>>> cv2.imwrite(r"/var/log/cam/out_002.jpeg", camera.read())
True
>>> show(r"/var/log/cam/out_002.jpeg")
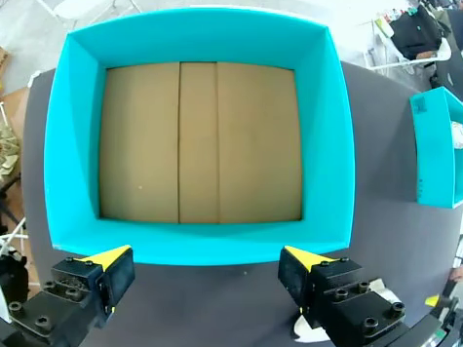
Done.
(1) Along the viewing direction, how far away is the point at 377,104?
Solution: 38.2 centimeters
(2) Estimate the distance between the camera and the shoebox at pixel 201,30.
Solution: 23.5 centimeters
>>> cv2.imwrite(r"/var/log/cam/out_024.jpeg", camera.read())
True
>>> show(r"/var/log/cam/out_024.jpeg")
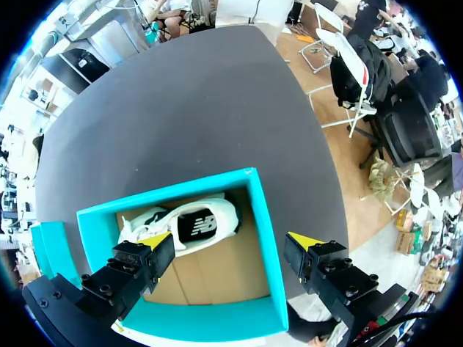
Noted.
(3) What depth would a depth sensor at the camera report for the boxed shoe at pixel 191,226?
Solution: 27.8 centimeters
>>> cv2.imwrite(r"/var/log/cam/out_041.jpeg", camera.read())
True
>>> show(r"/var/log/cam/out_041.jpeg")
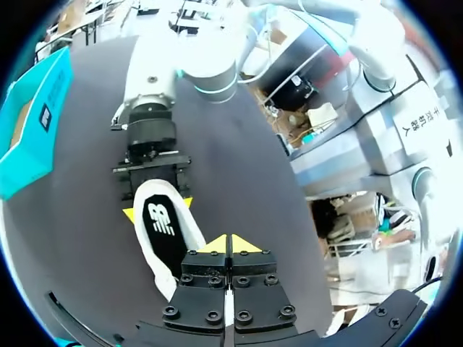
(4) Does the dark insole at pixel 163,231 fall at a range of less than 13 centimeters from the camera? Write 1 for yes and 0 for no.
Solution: 0
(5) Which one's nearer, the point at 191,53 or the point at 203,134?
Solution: The point at 191,53
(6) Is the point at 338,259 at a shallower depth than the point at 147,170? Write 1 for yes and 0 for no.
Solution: 0
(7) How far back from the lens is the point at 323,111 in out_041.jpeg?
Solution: 156.1 centimeters
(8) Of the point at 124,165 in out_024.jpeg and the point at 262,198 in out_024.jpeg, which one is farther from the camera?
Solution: The point at 124,165 in out_024.jpeg
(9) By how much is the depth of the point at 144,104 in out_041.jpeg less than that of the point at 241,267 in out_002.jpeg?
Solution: 15.6 centimeters
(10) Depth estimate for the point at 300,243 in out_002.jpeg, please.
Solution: 23.3 centimeters
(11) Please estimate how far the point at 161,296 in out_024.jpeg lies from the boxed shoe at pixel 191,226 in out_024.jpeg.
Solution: 25.6 centimeters
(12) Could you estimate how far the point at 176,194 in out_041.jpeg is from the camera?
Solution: 19.4 centimeters
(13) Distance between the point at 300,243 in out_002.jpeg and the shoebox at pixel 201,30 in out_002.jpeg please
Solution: 30.9 centimeters
